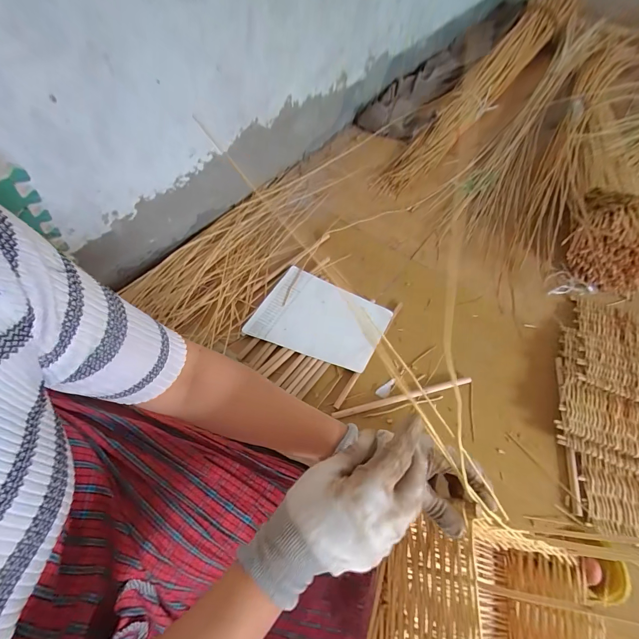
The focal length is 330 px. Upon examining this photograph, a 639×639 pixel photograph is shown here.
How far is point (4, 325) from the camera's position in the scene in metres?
0.19

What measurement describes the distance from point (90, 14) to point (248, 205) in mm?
595

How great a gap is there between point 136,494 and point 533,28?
2.26m

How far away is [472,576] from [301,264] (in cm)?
86.3

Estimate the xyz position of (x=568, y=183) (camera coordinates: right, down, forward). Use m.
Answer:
(0.815, -0.443, 1.067)

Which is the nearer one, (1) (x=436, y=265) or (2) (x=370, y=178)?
(1) (x=436, y=265)

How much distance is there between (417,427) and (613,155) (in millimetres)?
1324

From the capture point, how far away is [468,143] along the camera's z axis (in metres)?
1.32

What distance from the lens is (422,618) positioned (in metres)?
0.34

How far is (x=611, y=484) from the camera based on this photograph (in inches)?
28.18

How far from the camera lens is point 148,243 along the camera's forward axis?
93.9 cm

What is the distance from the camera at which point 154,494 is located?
377mm

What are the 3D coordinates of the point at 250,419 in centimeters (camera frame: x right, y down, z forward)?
(-7.8, 11.3, 36.8)

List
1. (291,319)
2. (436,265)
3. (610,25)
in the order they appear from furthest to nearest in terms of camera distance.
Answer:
(610,25), (436,265), (291,319)

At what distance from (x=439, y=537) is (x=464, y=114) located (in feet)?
5.00

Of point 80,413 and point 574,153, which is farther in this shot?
point 574,153

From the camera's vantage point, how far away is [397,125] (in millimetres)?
1360

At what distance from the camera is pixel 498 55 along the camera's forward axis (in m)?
1.43

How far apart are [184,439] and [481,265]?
962 mm

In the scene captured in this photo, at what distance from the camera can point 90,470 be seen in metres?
0.36

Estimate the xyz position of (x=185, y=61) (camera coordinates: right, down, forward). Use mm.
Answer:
(-292, -565, 714)

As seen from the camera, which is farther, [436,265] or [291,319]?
[436,265]

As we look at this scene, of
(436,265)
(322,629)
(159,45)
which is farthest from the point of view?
(436,265)
